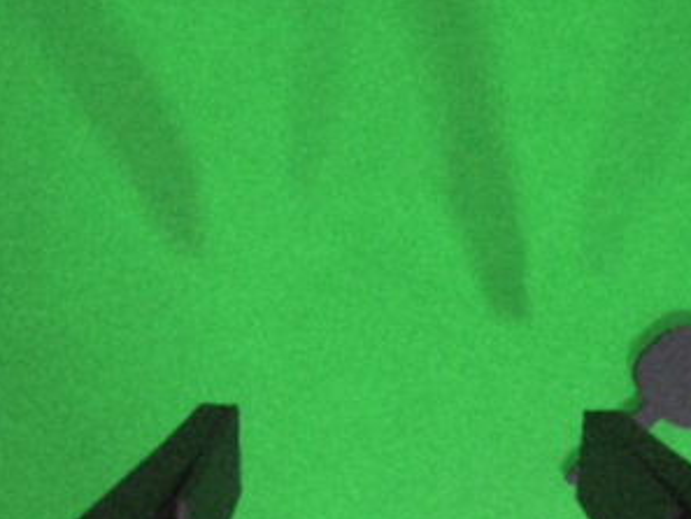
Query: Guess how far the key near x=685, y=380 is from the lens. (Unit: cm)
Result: 16.3 cm
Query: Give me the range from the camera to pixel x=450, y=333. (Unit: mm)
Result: 180 mm
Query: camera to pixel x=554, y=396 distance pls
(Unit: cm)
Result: 17.3 cm
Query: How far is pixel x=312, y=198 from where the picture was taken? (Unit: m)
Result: 0.192 m
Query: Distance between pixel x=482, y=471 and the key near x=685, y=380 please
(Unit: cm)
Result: 5.8 cm
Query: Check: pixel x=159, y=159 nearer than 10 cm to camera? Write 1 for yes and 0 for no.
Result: 0
